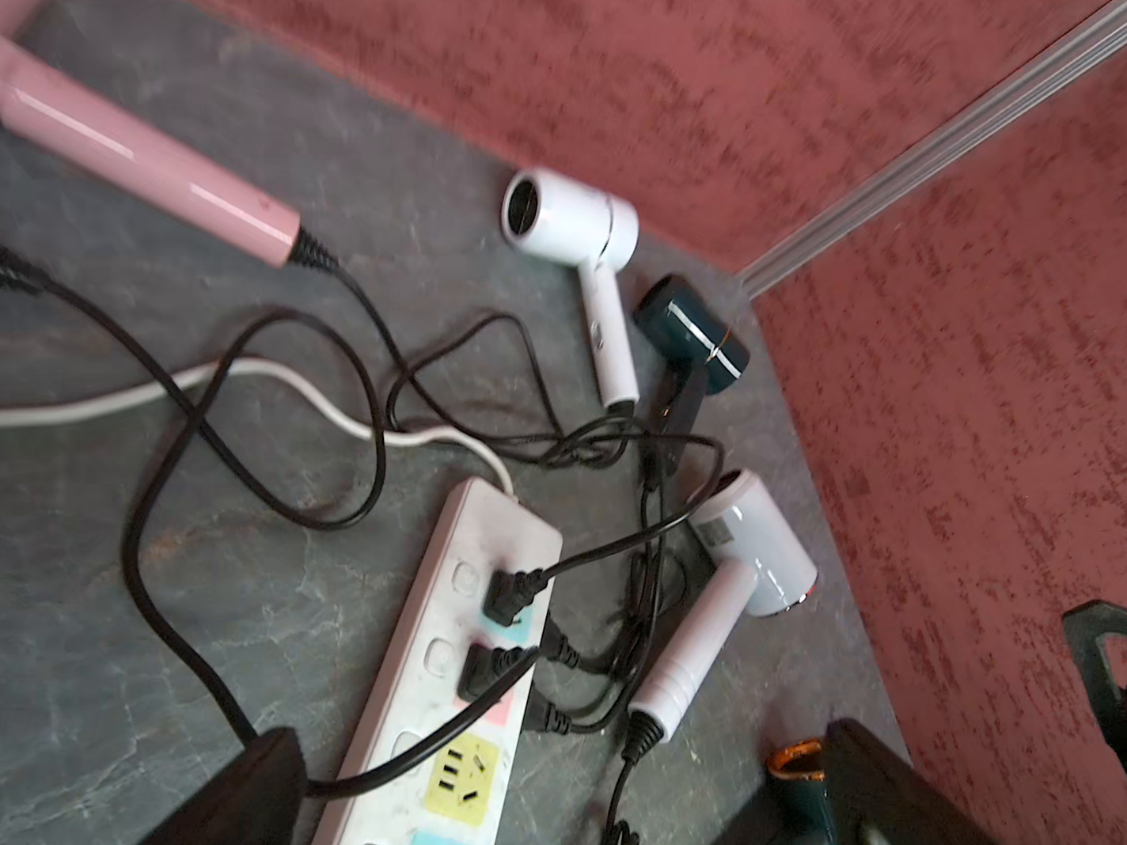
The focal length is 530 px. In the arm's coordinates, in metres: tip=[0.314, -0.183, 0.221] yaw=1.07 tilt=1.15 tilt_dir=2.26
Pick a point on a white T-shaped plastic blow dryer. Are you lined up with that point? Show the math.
White T-shaped plastic blow dryer: pixel (570, 222)
Spot straight below the gripper: (259, 776)
Error right in the picture ≈ 0.129 m
Error up in the picture ≈ 0.387 m
Picture right, in the arm's axes = (cos(yaw), sin(yaw)) = (cos(1.07), sin(1.07)) = (0.480, 0.877)
Picture up, in the arm's axes = (-sin(yaw), cos(yaw)) = (-0.877, 0.480)
Move = error right × picture right + error up × picture up = 0.129 × (0.480, 0.877) + 0.387 × (-0.877, 0.480) = (-0.277, 0.299) m
Goal = tip + move = (0.314, -0.183) + (-0.277, 0.299) = (0.037, 0.116) m
Distance to move = √((-0.277)² + 0.299²) = 0.408 m
Lined up (within 0.02 m)? 0.408 ≥ 0.02, so no
